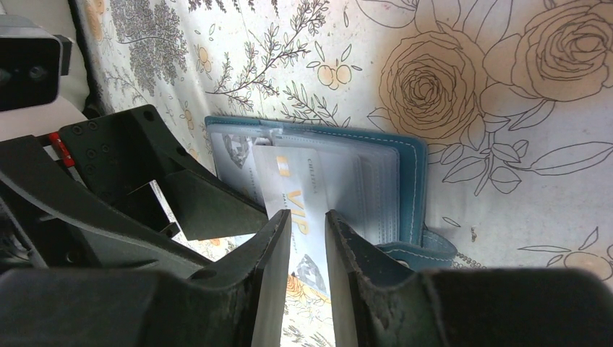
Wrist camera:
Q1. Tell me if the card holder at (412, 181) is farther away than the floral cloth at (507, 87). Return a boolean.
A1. true

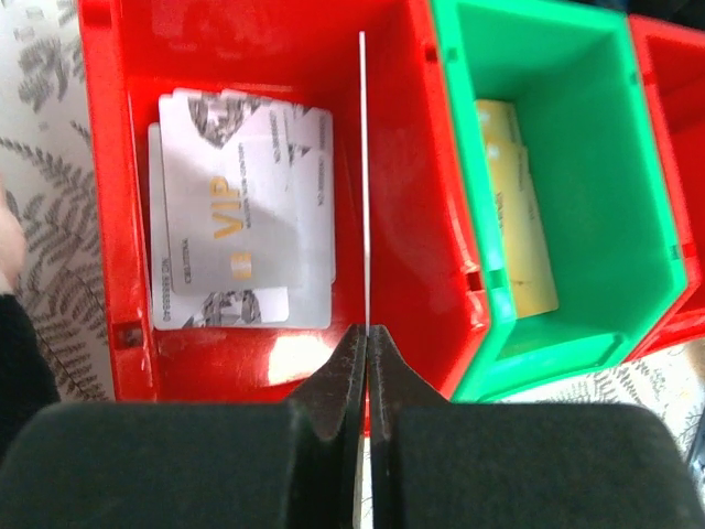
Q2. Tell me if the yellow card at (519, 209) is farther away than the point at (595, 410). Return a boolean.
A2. true

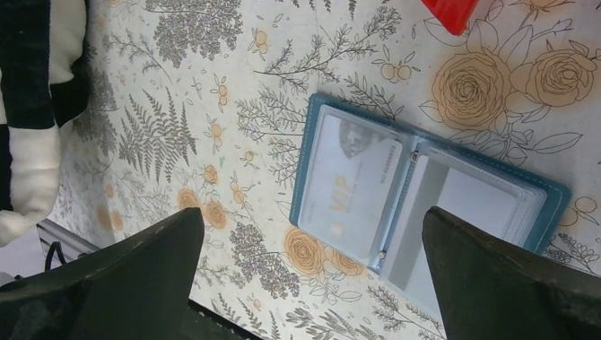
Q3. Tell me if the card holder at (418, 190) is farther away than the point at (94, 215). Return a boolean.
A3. false

